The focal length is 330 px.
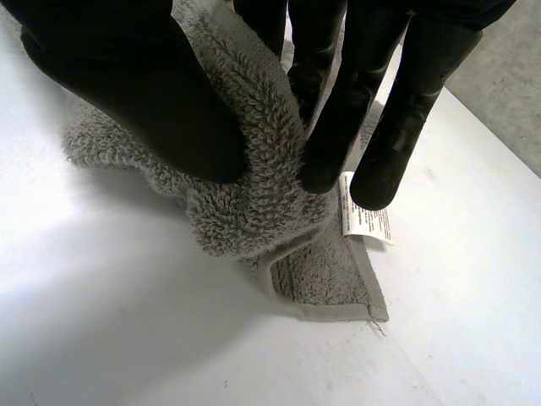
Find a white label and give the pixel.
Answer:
[365, 218]

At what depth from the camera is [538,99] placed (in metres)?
0.534

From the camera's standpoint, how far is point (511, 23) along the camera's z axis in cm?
53.7

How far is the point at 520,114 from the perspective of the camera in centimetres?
55.6

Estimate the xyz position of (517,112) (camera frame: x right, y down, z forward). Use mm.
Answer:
(424, -148, 558)

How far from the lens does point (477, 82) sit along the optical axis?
23.22 inches

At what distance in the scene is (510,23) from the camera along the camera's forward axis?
0.537 m

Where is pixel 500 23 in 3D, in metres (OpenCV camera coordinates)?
(0.386, -0.293, 0.547)

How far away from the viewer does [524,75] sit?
1.774 ft

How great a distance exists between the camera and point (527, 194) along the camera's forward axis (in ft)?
1.587

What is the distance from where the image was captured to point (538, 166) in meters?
0.555
